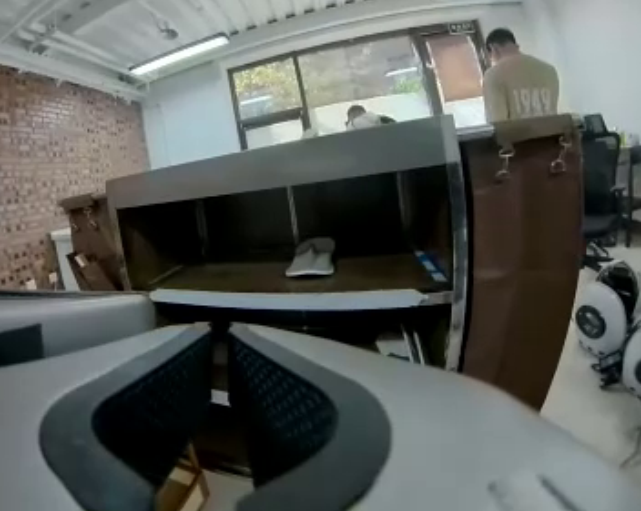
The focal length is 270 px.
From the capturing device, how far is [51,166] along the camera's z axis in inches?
64.56

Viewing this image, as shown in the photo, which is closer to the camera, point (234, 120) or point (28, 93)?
point (28, 93)

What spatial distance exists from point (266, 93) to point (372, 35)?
1643mm

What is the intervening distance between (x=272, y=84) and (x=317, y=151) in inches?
136.97

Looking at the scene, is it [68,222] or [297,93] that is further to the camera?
[297,93]

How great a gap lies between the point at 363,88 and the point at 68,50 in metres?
3.490

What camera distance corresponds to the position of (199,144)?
3.257m

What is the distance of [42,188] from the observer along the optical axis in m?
1.568

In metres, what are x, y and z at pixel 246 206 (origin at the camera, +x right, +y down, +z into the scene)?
(-0.256, -0.171, 0.946)

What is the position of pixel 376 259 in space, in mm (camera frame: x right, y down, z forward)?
(147, 11, 775)

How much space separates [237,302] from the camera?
606 millimetres

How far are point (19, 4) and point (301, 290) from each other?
2.993 meters

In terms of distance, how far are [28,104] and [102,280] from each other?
249.1cm

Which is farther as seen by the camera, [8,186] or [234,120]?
[234,120]

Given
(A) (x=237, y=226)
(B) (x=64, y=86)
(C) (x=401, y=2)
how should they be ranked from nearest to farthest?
(A) (x=237, y=226)
(B) (x=64, y=86)
(C) (x=401, y=2)

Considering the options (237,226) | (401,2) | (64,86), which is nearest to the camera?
(237,226)

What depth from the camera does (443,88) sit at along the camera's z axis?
3.275 meters

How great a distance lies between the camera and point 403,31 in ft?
9.982

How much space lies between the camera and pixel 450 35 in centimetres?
305.4

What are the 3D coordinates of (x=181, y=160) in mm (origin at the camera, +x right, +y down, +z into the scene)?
(-1888, -1295, 3304)

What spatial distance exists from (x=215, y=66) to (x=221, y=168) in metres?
3.569

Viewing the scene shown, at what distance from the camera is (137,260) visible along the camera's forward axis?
0.630 meters

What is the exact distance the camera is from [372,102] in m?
3.325
